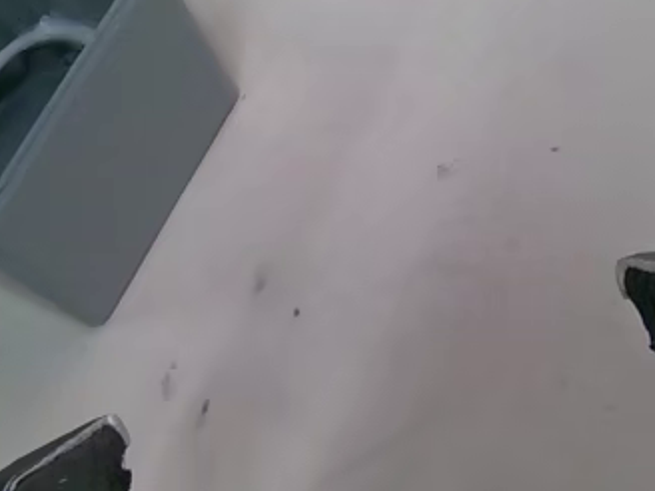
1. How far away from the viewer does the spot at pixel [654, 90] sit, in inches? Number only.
6.2
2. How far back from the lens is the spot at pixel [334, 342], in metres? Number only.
0.144
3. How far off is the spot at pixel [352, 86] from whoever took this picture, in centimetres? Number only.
17.6
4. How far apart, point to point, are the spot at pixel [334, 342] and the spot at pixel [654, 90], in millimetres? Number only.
79
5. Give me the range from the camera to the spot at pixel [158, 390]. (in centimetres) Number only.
14.7
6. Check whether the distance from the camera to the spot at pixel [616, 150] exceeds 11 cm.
yes
